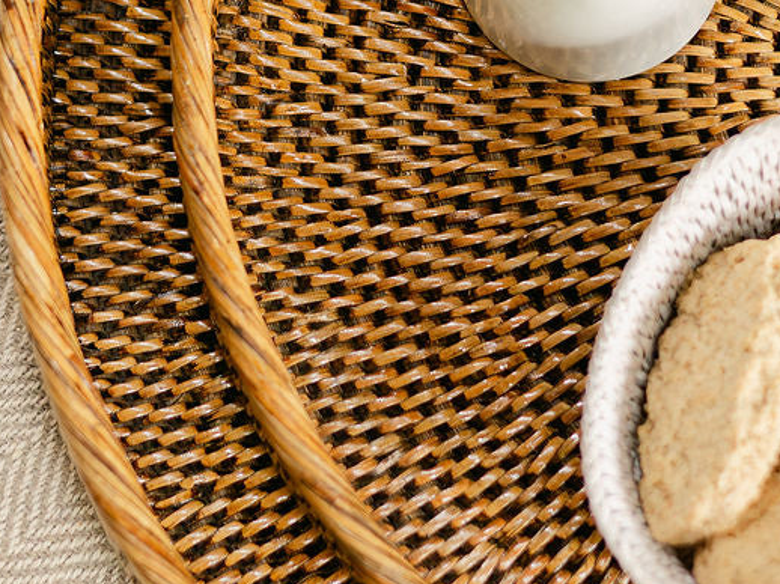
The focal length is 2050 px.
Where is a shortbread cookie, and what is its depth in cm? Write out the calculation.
Pixel: (722, 389)
Edge pixels: (673, 542), (771, 238)
Apparent size = √((771 - 673)² + (542 - 238)²) = 319 px
Real size ≈ 7.1 cm
Distance = focal length × real size / apparent size = 2050 × 7.1 / 319 = 45.6 cm
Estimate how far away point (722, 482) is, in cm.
44.3
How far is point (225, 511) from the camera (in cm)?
50.5
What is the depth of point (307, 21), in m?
0.520
